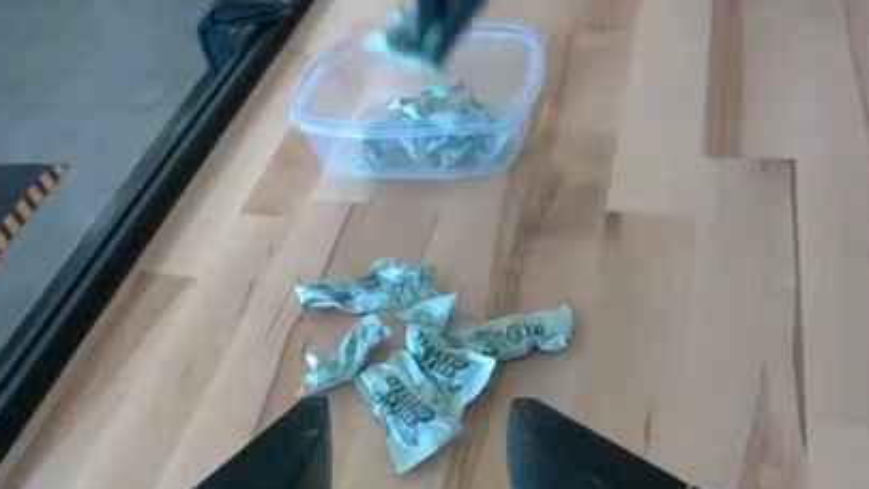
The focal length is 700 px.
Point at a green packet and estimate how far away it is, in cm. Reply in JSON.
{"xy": [507, 335], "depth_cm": 32.0}
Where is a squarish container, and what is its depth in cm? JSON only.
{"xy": [355, 82], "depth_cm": 48.5}
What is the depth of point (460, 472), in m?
0.289
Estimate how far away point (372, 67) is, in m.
0.491
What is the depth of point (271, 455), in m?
0.083
